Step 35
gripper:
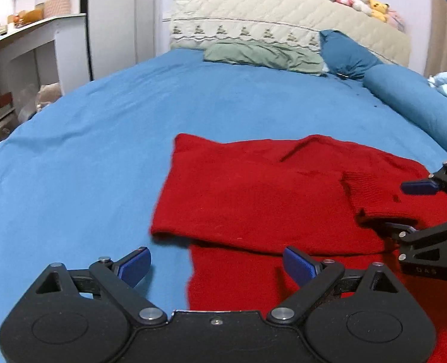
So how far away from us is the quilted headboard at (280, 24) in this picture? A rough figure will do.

120 cm

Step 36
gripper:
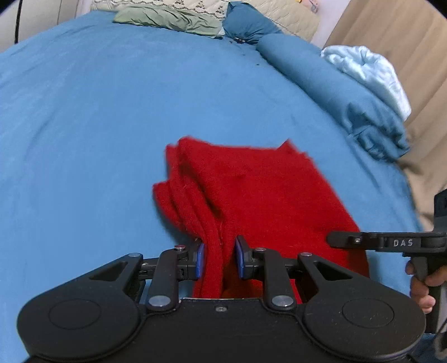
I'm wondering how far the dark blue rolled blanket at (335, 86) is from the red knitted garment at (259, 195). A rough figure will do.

64 cm

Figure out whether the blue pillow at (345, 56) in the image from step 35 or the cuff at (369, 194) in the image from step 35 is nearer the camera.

the cuff

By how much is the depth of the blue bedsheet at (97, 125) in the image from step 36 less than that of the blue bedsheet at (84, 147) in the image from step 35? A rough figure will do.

6 cm

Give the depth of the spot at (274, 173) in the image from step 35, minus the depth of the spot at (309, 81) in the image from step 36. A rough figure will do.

-42 cm

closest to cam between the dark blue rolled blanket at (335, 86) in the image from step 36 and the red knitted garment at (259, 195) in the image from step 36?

the red knitted garment

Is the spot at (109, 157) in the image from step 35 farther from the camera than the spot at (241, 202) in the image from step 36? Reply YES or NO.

YES

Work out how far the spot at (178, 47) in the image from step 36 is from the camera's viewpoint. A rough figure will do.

61 cm

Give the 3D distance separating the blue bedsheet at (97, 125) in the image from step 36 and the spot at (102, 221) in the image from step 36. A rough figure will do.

15 cm

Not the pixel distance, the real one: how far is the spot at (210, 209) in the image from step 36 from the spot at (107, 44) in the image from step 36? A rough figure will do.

68 cm

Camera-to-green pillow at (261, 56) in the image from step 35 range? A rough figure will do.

101 cm

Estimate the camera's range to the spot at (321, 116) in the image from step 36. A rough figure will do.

58 cm

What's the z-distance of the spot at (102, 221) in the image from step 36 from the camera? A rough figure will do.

16 cm

